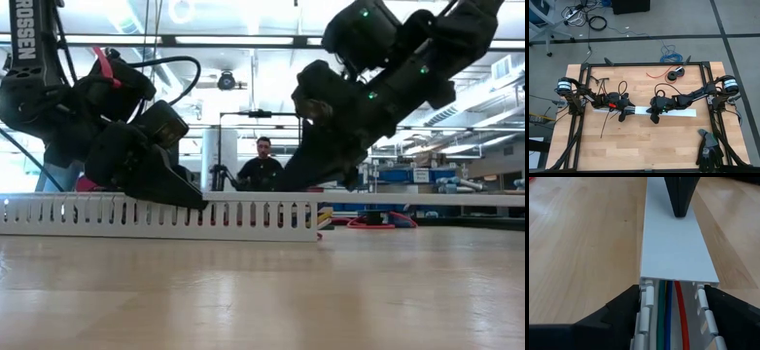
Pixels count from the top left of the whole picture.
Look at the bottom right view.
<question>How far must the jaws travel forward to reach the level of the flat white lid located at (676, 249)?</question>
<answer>1.9 cm in the pointing direction.</answer>
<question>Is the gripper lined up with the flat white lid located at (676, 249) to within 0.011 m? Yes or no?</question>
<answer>no</answer>
